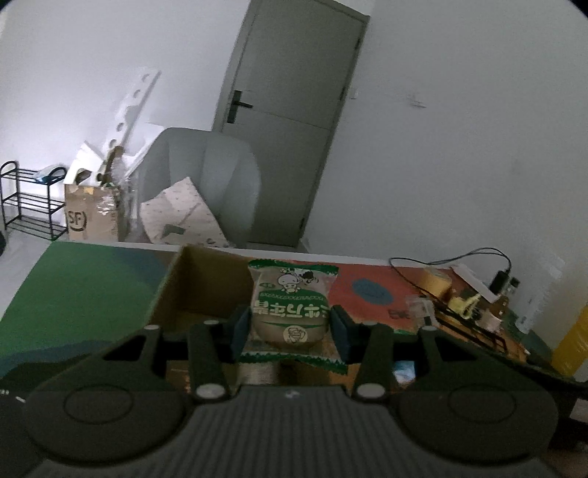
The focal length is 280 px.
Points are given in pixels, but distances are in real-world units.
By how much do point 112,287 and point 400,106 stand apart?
154.9cm

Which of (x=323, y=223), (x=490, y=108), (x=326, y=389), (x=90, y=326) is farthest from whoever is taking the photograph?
(x=323, y=223)

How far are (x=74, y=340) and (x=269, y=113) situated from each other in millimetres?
1868

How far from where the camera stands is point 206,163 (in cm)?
102.9

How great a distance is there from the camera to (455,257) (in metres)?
0.96

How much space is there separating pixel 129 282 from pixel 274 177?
1.77m

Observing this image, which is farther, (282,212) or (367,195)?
(282,212)

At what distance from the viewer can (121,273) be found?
1.246 ft

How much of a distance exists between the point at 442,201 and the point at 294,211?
134.8 centimetres

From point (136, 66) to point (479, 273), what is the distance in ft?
7.21

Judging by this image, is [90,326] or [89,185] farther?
[89,185]

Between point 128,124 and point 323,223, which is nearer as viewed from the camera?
point 128,124

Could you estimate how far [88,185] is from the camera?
138.6cm

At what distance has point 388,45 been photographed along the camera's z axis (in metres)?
1.36

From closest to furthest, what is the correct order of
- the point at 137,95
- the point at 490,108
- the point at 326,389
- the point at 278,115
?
the point at 326,389, the point at 490,108, the point at 137,95, the point at 278,115

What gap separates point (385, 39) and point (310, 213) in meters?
1.50

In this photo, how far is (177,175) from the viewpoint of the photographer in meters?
0.98

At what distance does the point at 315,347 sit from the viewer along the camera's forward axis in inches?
5.24

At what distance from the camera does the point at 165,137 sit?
0.93m

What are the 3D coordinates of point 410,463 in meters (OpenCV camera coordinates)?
(0.022, 0.039, 0.034)

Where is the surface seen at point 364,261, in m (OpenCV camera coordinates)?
(0.188, 0.038, 0.685)

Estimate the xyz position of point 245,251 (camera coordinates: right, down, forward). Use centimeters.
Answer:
(-9.6, 1.1, 57.4)

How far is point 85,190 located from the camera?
1.31 m
